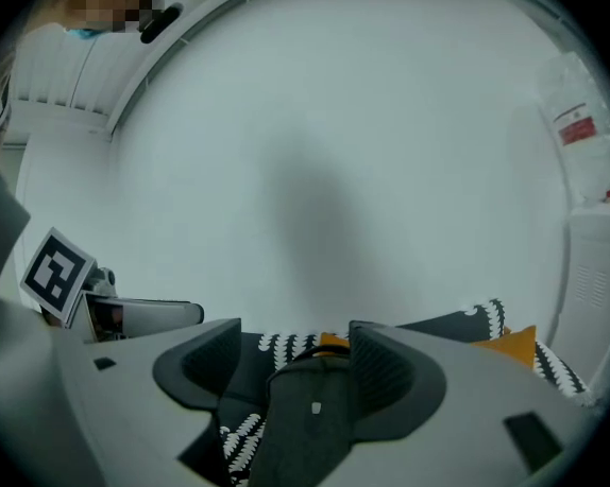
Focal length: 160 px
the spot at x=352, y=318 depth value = 18 inches
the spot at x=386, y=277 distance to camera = 17 inches
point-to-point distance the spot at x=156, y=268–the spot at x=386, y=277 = 48 inches
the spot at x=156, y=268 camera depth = 31 inches
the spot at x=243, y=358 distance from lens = 20 inches
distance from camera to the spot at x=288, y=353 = 18 inches
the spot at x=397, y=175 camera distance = 15 inches
